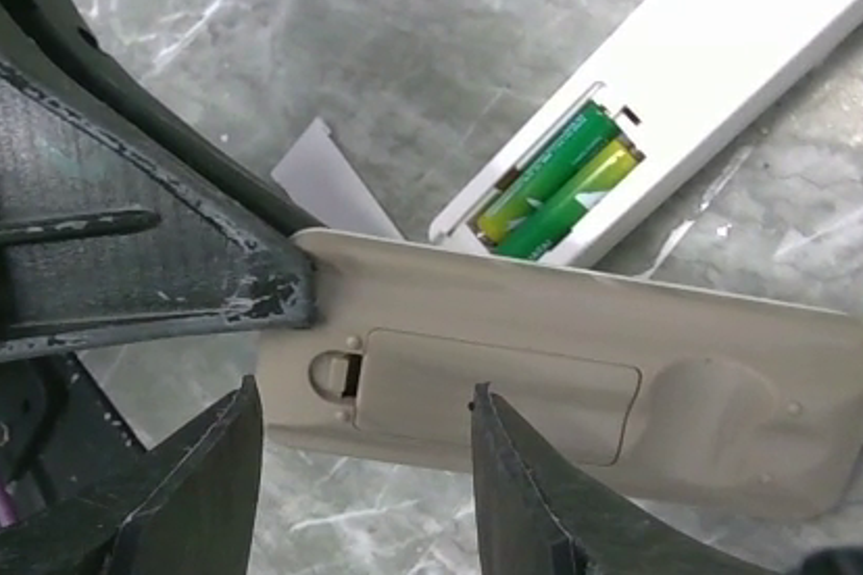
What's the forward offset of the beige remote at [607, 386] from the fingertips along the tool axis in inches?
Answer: 0.5 in or so.
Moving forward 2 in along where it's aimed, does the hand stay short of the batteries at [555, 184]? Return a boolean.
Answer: True
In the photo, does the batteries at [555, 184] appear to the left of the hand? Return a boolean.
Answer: False
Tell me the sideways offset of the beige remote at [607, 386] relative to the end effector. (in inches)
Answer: Around 1.9 in right.
